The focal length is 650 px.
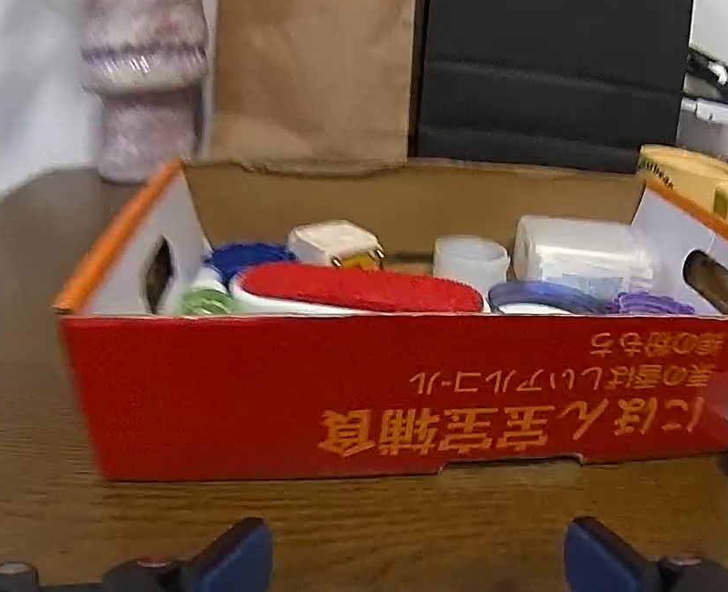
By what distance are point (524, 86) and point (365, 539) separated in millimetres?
477

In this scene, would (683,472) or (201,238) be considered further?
(201,238)

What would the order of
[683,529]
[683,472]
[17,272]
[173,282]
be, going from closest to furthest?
[683,529] → [683,472] → [173,282] → [17,272]

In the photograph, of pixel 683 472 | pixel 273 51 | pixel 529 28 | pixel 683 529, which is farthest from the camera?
pixel 273 51

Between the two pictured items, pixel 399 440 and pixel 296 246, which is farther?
pixel 296 246

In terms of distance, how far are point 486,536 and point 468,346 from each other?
0.217 ft

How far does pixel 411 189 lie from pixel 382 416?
22.8 centimetres

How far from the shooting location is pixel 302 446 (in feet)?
0.735

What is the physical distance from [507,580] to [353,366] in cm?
8.6

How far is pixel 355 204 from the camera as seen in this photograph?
1.374ft

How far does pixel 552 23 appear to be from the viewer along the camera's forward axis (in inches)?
21.44

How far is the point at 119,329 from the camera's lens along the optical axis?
196 millimetres

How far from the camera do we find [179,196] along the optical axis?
37.3cm

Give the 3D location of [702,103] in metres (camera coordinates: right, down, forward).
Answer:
(0.325, -0.198, 0.559)

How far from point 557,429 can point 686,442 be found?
6.5cm

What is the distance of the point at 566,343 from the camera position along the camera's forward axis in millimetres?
213

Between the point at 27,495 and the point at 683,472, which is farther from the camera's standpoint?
the point at 683,472

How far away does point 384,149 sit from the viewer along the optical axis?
61.9cm

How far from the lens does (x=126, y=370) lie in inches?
7.98

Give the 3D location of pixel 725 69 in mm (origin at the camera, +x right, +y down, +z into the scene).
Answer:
(385, -260, 602)

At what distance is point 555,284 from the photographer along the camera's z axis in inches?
14.57

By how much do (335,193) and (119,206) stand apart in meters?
0.243

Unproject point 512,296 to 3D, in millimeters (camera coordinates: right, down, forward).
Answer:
(82, -1, 356)
